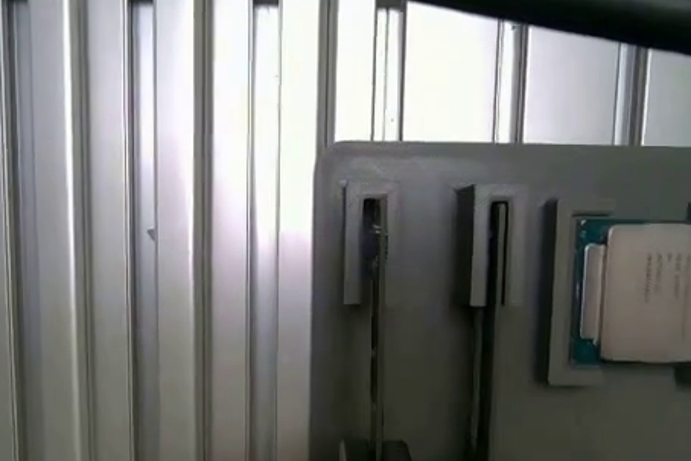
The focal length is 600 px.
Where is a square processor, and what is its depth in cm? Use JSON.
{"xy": [656, 285], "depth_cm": 18.1}
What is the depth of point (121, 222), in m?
0.197
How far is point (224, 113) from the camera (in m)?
0.194
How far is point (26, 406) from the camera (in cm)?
20.4
